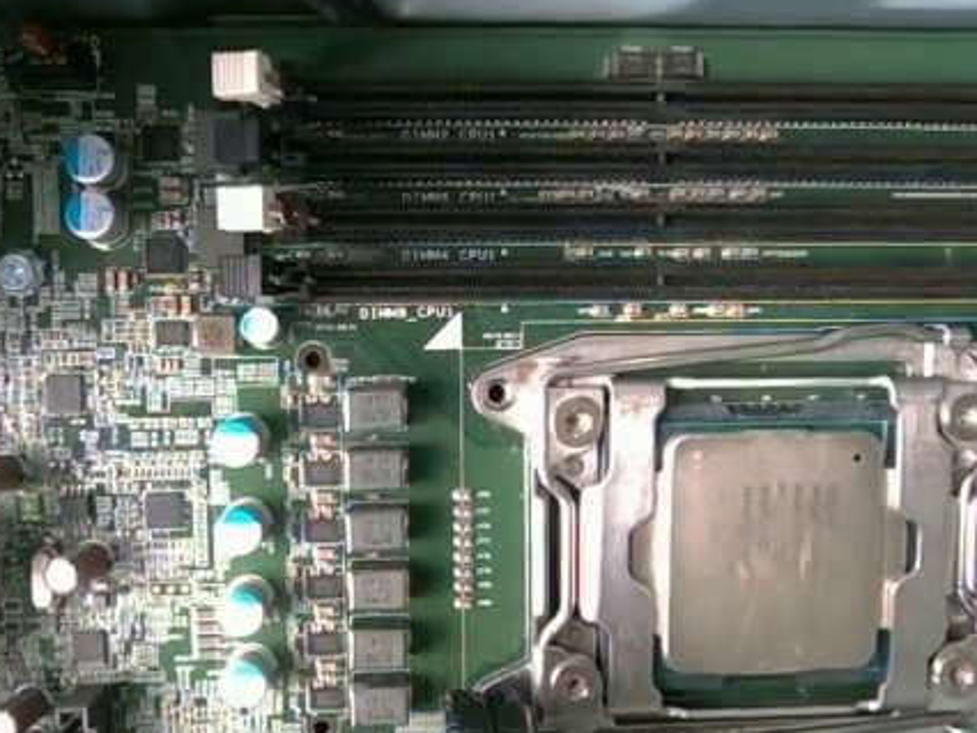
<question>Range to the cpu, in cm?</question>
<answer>16 centimeters.</answer>
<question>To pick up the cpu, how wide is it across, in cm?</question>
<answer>4 centimeters.</answer>
